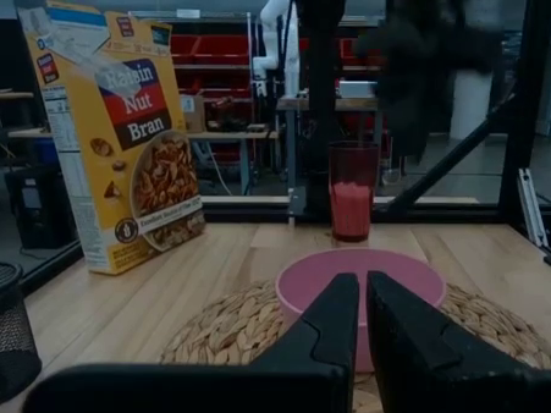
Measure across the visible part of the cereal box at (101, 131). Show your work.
Real span ≈ 18.4 cm
Edges: (55, 144), (180, 110)
Span in the image = √((180 - 55)² + (144 - 110)²) = 130 px
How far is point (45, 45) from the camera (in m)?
0.448
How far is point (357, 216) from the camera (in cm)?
65.7
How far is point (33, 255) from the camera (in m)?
2.730
